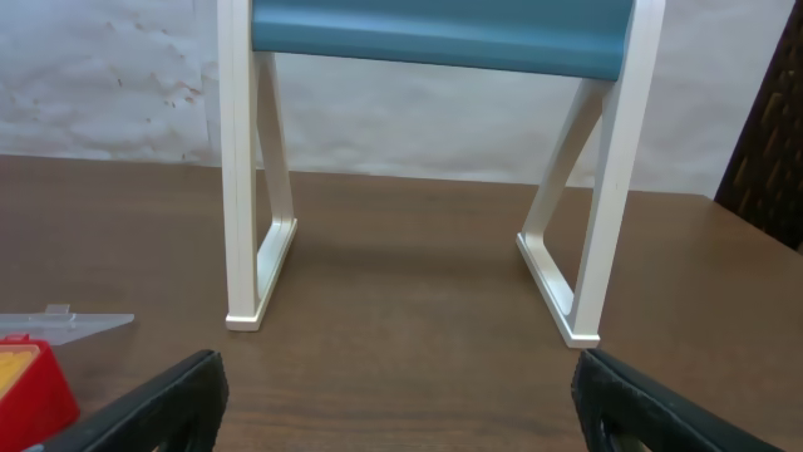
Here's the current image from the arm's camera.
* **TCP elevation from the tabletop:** 17.4 centimetres
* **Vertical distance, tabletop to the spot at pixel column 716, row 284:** 0.0 centimetres
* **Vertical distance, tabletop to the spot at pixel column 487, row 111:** 10.8 centimetres
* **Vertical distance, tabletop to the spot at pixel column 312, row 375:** 0.0 centimetres
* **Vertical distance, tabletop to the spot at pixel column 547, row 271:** 1.5 centimetres
